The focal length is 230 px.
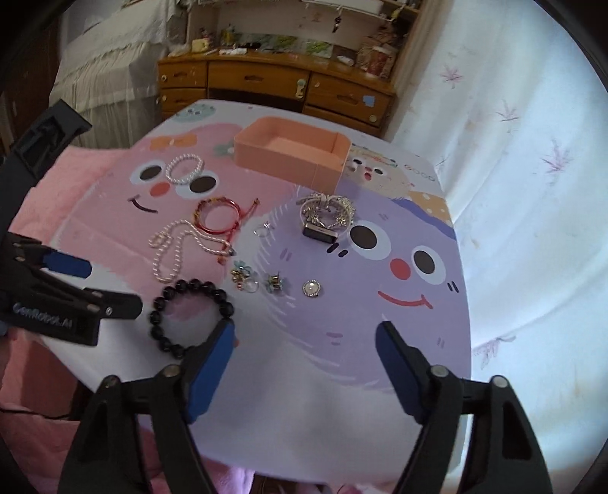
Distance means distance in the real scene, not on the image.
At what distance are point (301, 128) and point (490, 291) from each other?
421 millimetres

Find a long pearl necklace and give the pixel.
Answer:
[178, 243]

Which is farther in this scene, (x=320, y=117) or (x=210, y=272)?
(x=320, y=117)

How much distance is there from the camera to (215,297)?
0.222m

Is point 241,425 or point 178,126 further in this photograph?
point 178,126

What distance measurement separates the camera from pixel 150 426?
0.143 metres

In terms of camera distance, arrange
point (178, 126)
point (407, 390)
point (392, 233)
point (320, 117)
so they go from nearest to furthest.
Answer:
point (407, 390) → point (392, 233) → point (178, 126) → point (320, 117)

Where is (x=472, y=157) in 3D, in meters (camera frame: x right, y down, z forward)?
(0.332, -0.206, 0.337)

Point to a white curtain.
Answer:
(524,151)

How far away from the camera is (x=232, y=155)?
0.363 meters

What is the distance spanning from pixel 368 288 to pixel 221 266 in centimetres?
17.3

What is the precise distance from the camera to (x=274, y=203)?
31.5cm

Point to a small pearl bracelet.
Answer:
[185,168]

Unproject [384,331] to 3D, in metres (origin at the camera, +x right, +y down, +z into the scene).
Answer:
(0.036, 0.032, 0.098)

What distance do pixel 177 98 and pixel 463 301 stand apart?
1426mm

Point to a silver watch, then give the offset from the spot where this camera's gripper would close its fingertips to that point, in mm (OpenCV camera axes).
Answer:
(325, 218), offset (27, -96, 187)

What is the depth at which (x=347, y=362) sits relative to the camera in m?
0.220

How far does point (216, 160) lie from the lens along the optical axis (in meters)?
0.349

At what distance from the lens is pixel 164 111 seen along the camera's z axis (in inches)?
36.74

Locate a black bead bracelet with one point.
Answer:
(189,317)

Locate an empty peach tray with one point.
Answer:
(292, 151)

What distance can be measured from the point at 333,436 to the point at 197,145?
1.608 ft

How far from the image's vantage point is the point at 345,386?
0.206m
